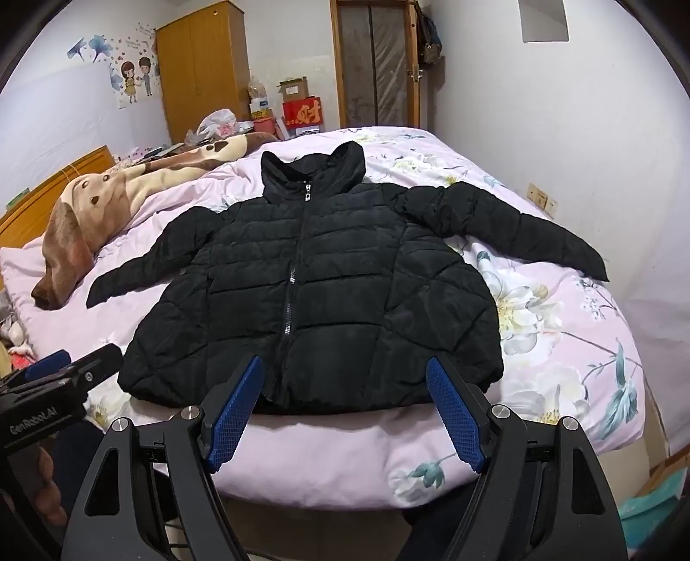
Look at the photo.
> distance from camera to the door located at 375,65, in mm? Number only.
2270
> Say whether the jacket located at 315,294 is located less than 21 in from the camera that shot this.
yes
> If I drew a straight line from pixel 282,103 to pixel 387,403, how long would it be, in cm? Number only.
303
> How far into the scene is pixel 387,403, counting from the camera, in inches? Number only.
9
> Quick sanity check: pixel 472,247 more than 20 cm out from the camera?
yes
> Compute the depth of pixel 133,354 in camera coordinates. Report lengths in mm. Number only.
270
